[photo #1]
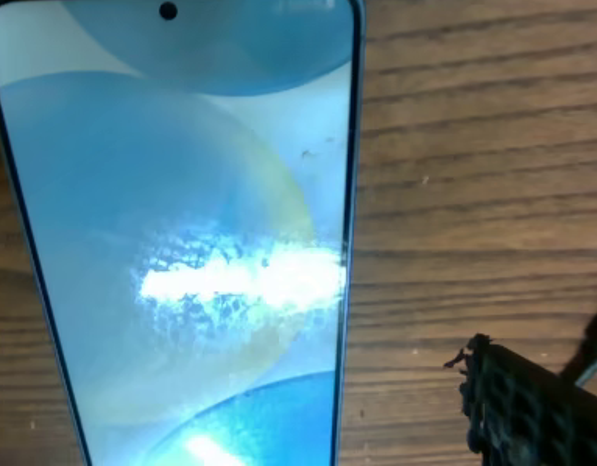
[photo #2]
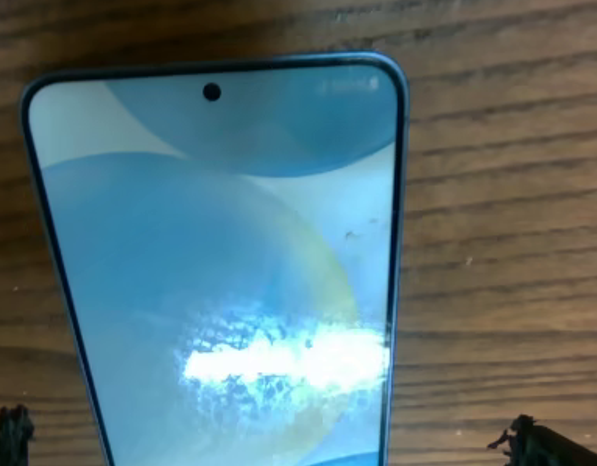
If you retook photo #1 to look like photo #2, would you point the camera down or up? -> up
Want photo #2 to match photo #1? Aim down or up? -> down
